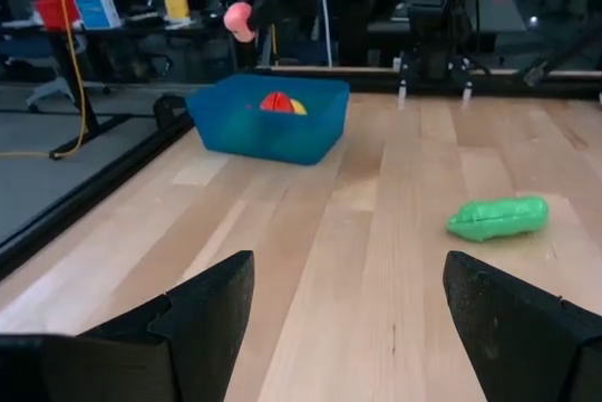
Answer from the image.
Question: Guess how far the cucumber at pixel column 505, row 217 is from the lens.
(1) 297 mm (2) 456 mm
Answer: 1

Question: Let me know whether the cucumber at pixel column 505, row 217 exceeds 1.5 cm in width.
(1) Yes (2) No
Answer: 1

